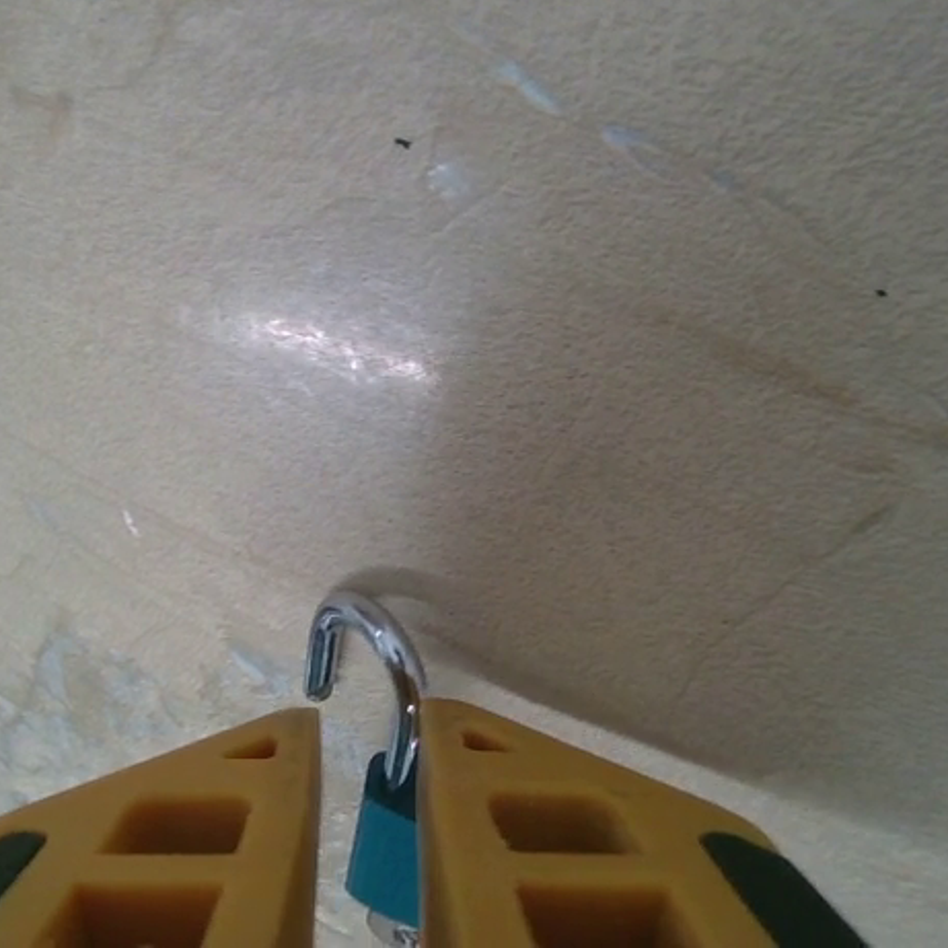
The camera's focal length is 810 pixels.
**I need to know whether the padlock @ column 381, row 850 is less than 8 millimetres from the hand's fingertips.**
No

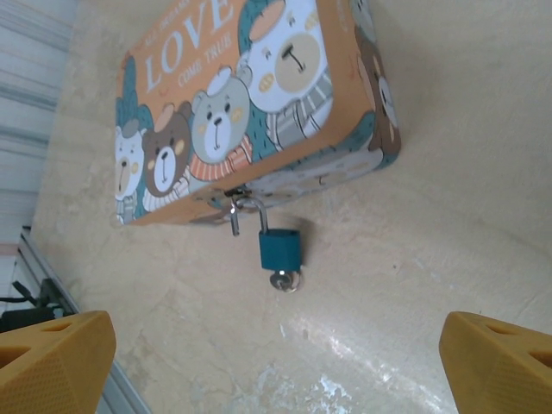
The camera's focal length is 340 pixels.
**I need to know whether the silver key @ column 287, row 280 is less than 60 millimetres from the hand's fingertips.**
No

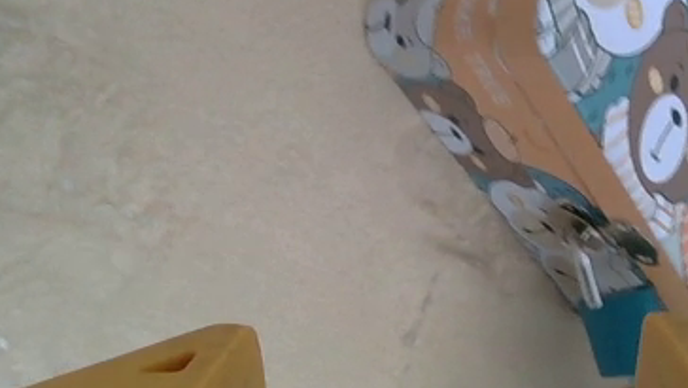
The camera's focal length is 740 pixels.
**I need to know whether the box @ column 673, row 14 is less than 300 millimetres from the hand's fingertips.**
Yes

